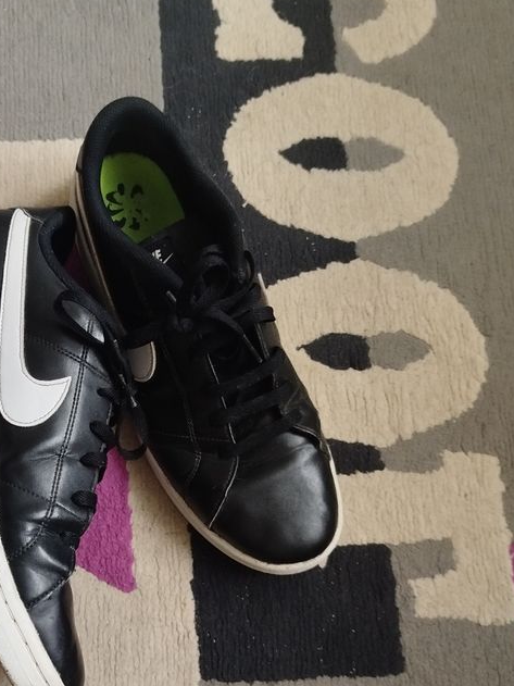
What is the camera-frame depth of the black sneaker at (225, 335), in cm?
44.1
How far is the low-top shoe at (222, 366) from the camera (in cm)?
44.1
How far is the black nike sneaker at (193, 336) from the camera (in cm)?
44.1
